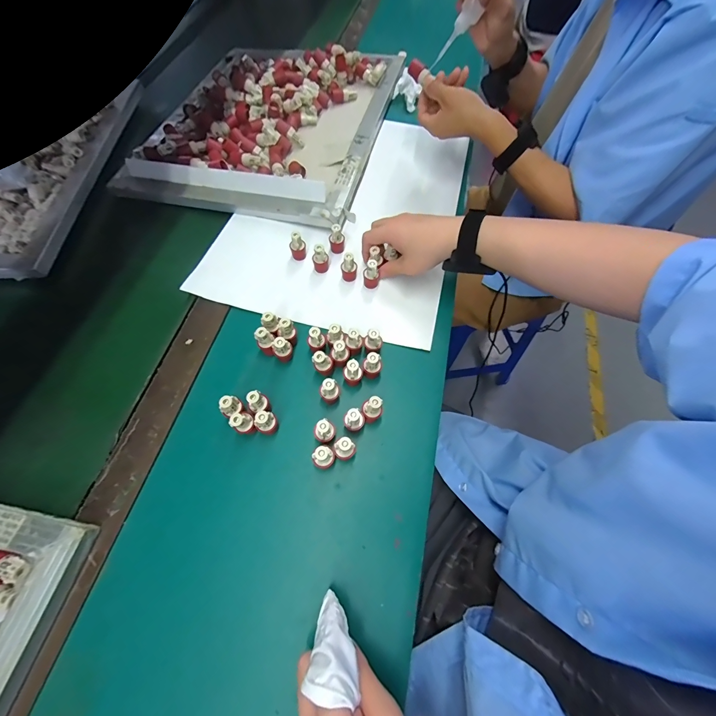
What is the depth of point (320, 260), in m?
0.446
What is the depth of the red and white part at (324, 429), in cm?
35.1
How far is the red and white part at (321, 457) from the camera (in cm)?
34.1
